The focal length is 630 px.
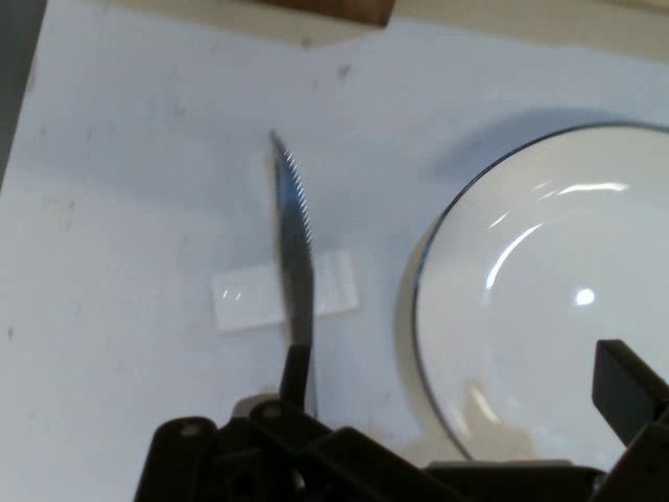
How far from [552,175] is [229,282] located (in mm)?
166

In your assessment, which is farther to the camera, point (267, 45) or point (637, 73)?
point (267, 45)

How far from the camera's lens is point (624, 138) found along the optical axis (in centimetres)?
29.6

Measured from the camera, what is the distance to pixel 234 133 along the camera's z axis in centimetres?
34.8

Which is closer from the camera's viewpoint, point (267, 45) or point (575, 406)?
point (575, 406)

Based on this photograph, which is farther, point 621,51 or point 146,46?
point 146,46

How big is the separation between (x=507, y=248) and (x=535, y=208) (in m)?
0.023

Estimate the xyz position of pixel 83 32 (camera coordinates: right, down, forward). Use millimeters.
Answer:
(-147, -127, 372)

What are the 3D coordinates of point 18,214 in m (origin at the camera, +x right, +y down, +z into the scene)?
(-0.176, -0.020, 0.354)

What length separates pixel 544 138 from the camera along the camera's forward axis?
0.973 ft

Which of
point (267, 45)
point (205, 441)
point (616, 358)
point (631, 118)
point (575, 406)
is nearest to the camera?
point (205, 441)

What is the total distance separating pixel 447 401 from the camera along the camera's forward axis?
0.932 feet

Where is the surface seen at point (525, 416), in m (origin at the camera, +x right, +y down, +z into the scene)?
(0.089, 0.078, 0.298)

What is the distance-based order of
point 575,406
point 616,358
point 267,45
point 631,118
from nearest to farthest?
point 616,358 → point 575,406 → point 631,118 → point 267,45

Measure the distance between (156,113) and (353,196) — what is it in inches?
4.82

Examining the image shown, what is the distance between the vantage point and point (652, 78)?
32.6cm

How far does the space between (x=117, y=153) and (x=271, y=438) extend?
0.905 ft

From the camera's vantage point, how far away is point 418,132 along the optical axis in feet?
1.101

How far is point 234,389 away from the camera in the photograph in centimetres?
32.0

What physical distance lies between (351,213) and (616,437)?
164 mm

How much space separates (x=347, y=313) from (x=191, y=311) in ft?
0.273

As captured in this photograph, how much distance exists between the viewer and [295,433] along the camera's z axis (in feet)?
0.387

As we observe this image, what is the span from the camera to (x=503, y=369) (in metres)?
0.302
